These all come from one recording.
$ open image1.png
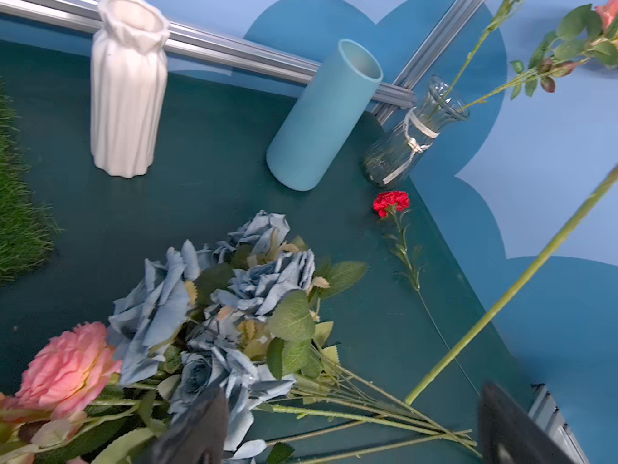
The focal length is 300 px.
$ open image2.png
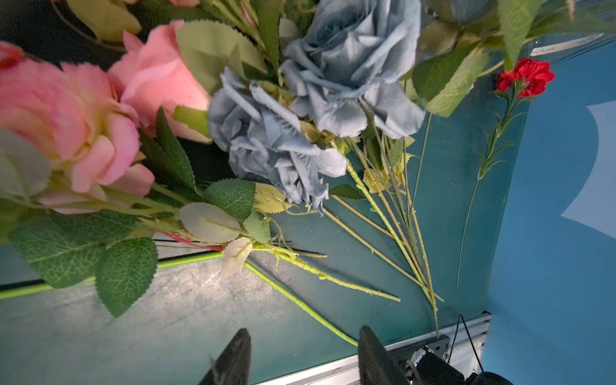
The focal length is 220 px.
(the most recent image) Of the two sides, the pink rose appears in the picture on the left.
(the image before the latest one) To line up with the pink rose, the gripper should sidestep left.
